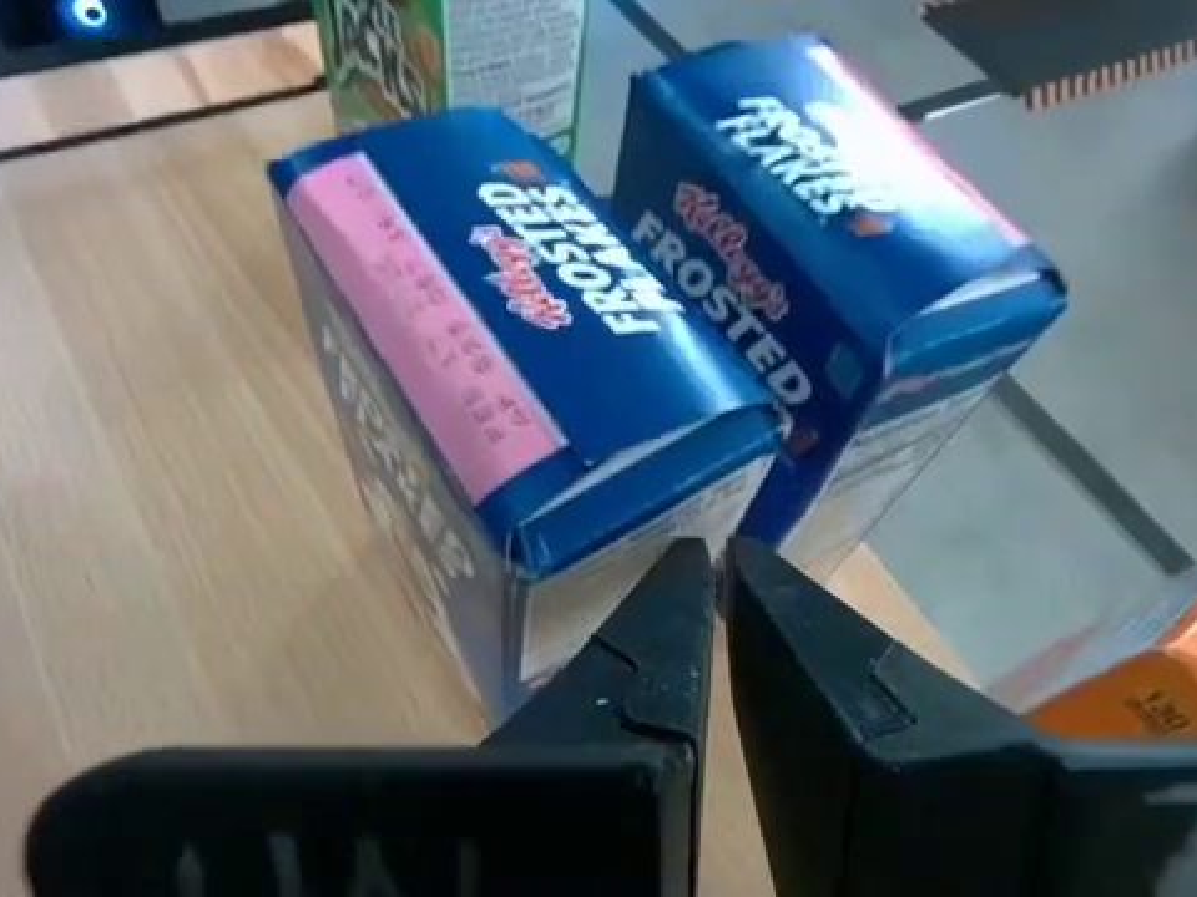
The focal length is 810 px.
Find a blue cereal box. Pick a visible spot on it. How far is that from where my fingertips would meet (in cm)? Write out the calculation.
Where the fingertips would meet: at (735, 581), depth ≈ 10.9 cm
Blue cereal box: at (869, 282), depth ≈ 11.6 cm
Ahead = object depth - fingertip depth = 11.6 - 10.9 = 0.7 cm
Right of the fingertips ≈ 2.0 cm
Down from the fingertips ≈ -4.2 cm
Distance = sqrt(ahead^2 + right^2 + down^2) = sqrt(0.7^2 + 2.0^2 + (-4.2)^2) = 4.7 cm
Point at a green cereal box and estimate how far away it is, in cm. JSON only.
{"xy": [420, 53], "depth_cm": 18.3}
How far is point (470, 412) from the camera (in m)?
0.092
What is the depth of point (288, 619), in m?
0.197
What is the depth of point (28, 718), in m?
0.304
